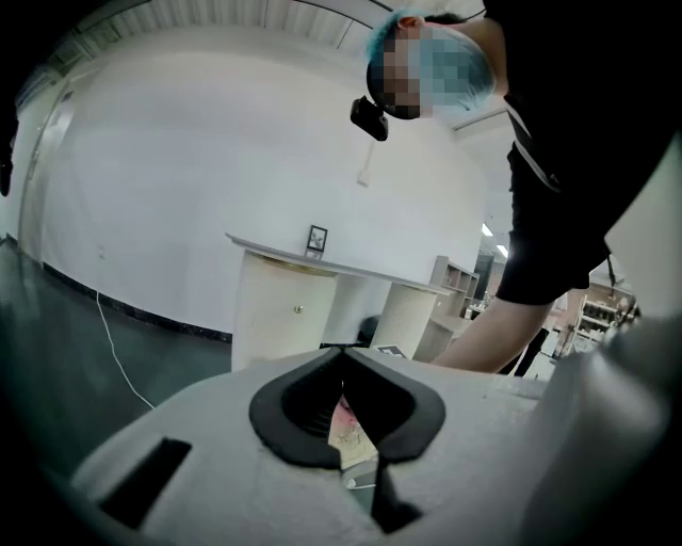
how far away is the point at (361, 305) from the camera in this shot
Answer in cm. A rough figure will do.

Approx. 124 cm

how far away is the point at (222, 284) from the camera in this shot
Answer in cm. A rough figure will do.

Approx. 85 cm

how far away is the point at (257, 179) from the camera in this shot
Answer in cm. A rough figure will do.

Approx. 81 cm

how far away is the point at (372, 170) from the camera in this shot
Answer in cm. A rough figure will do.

Approx. 107 cm

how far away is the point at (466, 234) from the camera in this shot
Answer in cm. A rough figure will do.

Approx. 168 cm

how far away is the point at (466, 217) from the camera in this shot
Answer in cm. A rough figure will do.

Approx. 163 cm

